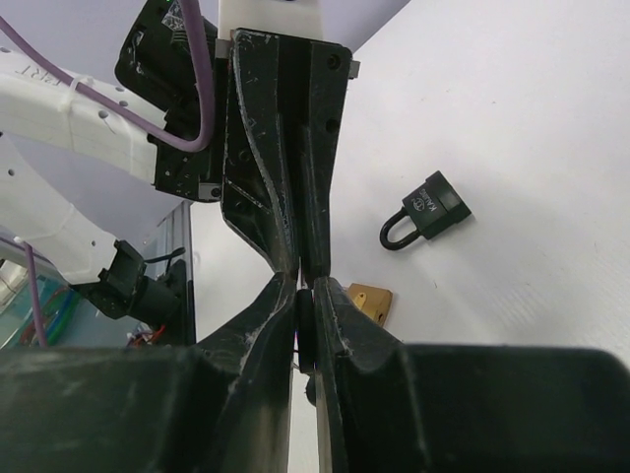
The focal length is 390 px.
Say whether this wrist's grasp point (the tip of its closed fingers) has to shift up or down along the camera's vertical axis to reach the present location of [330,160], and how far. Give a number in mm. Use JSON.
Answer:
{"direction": "up", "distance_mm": 55}

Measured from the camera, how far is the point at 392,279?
1.232ft

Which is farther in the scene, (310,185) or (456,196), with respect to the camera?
(456,196)

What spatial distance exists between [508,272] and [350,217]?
198mm

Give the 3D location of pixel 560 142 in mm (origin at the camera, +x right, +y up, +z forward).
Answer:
(222, 81, 342)

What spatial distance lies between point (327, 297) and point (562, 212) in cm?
27.6

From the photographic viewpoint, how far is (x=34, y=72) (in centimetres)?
29.0

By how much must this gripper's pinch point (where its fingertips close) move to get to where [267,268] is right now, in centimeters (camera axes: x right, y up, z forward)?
(-5.7, -2.7, 36.1)

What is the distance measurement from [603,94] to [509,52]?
0.457ft

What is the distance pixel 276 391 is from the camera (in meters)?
0.079

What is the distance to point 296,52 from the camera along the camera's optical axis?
0.193m

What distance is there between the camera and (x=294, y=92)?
0.196m

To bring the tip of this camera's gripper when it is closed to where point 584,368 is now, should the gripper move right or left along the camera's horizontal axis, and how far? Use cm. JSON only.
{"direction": "right", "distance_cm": 2.6}

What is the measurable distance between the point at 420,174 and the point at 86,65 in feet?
1.873

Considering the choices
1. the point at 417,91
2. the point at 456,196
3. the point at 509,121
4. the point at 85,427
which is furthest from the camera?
the point at 417,91

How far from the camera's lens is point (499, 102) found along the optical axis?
0.412 meters

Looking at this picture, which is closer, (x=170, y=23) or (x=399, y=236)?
(x=170, y=23)

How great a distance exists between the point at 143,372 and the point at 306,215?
0.495ft

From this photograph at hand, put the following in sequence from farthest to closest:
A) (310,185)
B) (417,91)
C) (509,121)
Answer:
(417,91) > (509,121) > (310,185)

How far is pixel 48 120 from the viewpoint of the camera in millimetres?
294

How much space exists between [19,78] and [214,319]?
0.345m

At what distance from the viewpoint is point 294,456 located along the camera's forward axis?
1.101 ft

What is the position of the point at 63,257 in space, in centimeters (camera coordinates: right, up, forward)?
(-29.8, -2.9, 45.8)

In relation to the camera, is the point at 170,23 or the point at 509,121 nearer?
the point at 170,23

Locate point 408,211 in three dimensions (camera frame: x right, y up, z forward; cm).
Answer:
(9.3, 2.2, 37.6)

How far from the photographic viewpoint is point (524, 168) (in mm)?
350

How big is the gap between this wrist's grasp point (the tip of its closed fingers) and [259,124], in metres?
0.081
